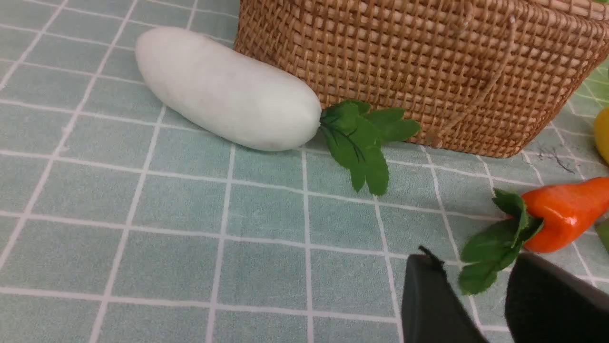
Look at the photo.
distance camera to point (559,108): 29.6 cm
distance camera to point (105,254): 21.5 cm
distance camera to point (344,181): 30.0 cm
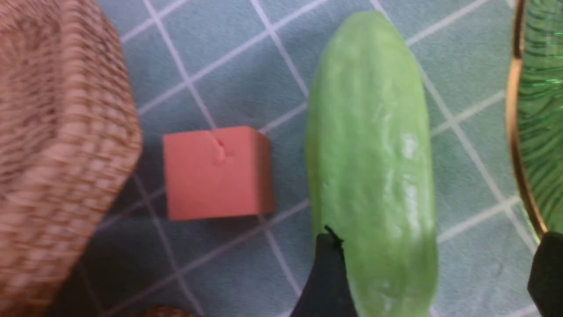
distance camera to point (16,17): 17.9 cm
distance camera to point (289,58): 20.6 cm
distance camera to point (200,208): 16.4 cm
